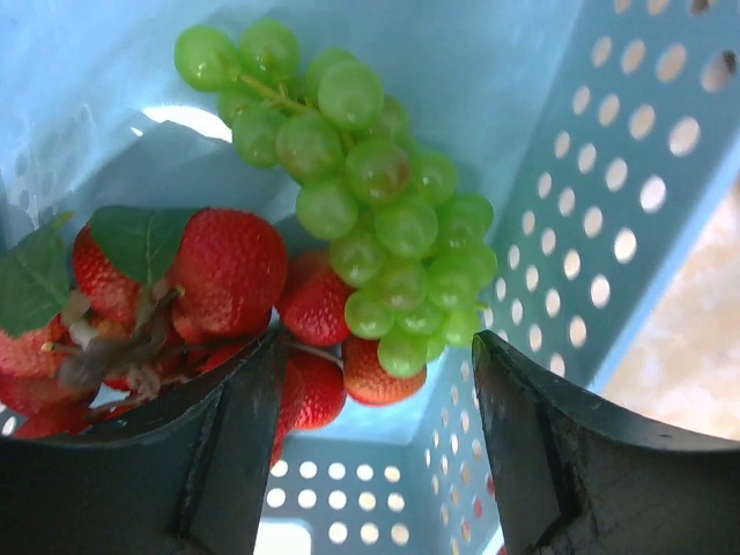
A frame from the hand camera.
The lateral offset of the light blue basket at (590, 115) from the gripper fingertips is 0.06 m to the right.
Distance from the claw tips to the stem at (322, 353) is estimated at 0.05 m.
In the pointing direction, the distance still to close between the jaws and the light blue basket at (590, 115) is 0.05 m.
